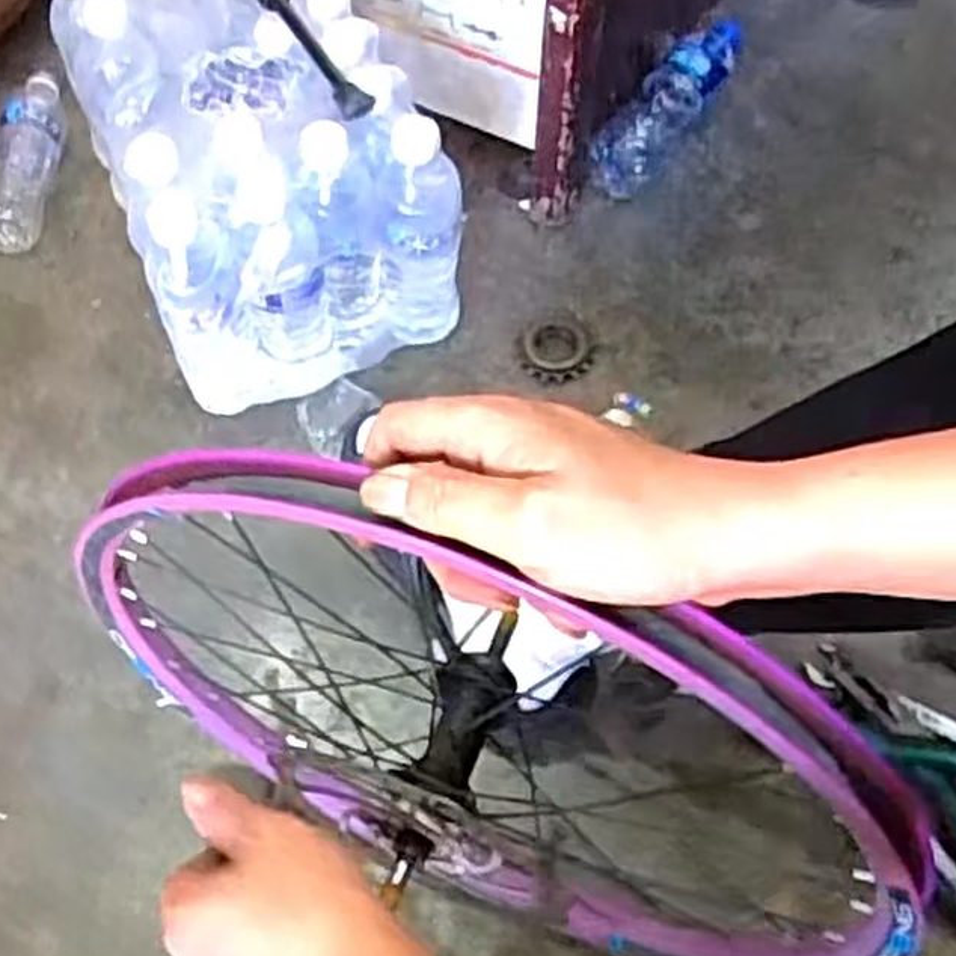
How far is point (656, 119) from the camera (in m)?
1.02
